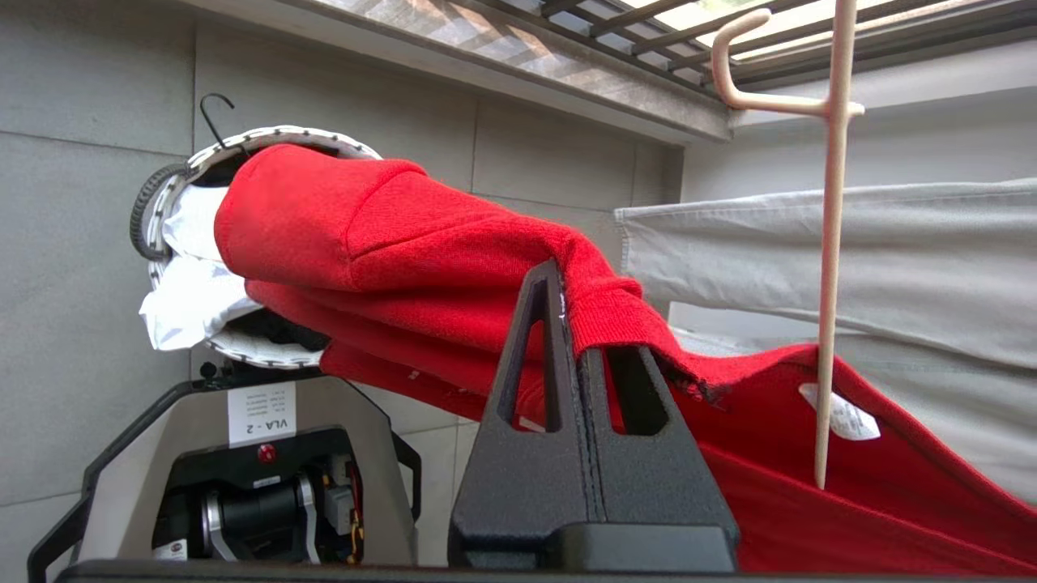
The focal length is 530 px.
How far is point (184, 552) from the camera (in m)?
0.852
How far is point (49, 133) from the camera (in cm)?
87.2
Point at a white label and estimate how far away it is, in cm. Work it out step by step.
Pixel: (261, 406)
Edges: (258, 386), (265, 440)
Size in pixels = sqrt((265 - 258)**2 + (440 - 386)**2) = 54 px
Actual size ~ 9.5 cm
Depth = focal length * actual size / size in pixels = 530 * 9.5 / 54 = 93.2 cm
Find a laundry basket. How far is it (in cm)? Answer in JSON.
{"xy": [214, 164], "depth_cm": 73.9}
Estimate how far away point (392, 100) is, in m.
1.192
